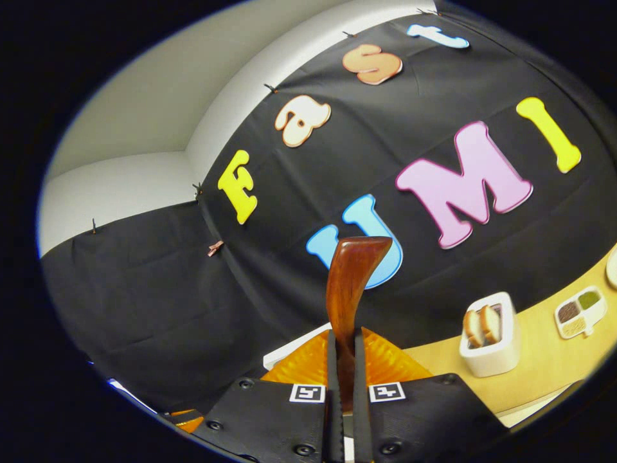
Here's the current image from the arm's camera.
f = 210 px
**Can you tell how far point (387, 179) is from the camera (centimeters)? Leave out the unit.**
60.0

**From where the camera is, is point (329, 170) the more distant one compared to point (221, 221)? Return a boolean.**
false

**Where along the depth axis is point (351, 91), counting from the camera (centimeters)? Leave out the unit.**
58.3

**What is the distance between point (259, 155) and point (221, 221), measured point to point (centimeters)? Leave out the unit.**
38.8

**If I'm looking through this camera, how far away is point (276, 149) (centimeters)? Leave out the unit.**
80.7

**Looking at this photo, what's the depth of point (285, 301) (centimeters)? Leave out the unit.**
82.5

